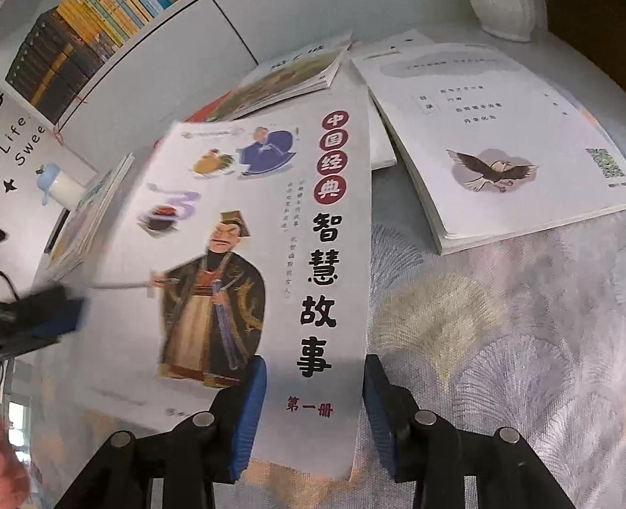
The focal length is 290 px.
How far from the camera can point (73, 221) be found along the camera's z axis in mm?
371

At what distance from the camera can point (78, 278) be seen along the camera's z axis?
0.947ft

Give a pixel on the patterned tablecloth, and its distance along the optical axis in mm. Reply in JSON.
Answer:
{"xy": [516, 357], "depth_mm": 90}

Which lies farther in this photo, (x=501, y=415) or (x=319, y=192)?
(x=319, y=192)

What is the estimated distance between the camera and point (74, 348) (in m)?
0.219

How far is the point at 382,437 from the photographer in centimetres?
7.1

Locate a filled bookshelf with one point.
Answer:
[75,31]

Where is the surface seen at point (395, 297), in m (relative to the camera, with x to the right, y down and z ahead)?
(0.037, 0.019, 0.124)

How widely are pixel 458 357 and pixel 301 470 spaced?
84 millimetres

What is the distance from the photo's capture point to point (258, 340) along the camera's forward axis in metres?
0.127

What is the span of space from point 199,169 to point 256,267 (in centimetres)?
10.7

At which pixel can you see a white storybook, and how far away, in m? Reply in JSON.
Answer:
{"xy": [237, 264], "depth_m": 0.149}

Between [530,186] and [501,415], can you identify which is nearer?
[501,415]

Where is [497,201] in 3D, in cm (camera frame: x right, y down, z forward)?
(8.7, -2.8, 11.5)

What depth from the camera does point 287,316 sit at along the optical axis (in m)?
0.127

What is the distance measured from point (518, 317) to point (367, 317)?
68 mm

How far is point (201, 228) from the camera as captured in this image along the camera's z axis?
6.62 inches

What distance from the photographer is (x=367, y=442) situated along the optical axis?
0.097m

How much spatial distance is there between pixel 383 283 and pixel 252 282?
0.064m

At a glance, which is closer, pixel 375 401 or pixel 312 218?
pixel 375 401
